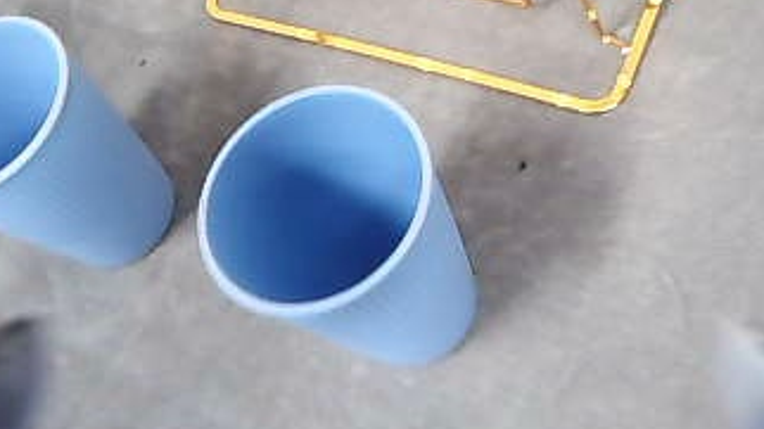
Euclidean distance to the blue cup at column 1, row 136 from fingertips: 40.2 centimeters
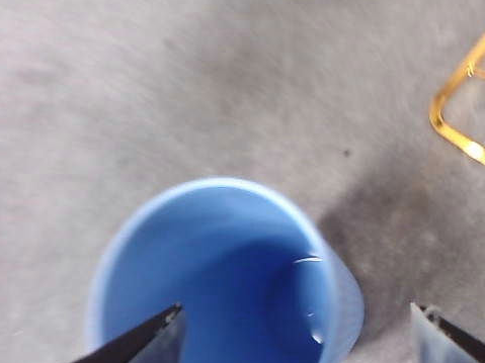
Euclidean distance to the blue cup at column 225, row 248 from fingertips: 8.1 centimeters
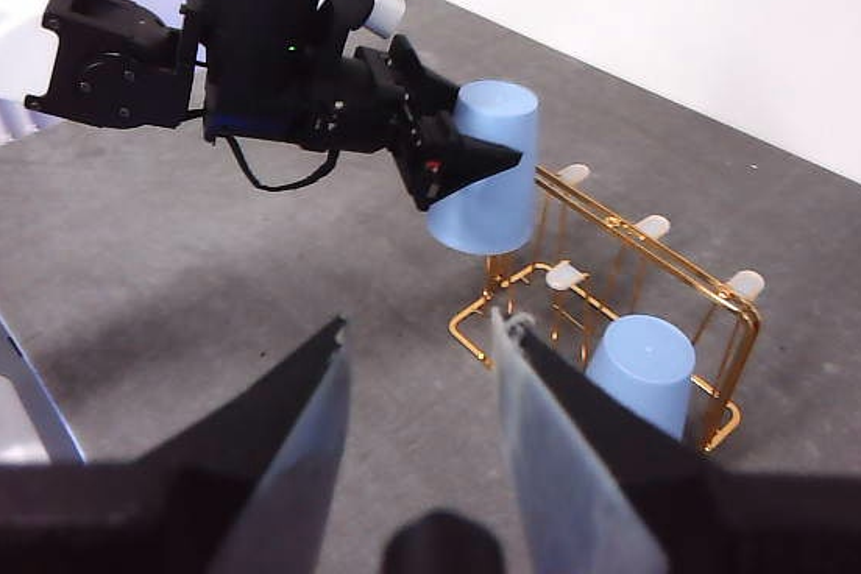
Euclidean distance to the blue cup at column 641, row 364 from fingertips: 34.3 centimeters
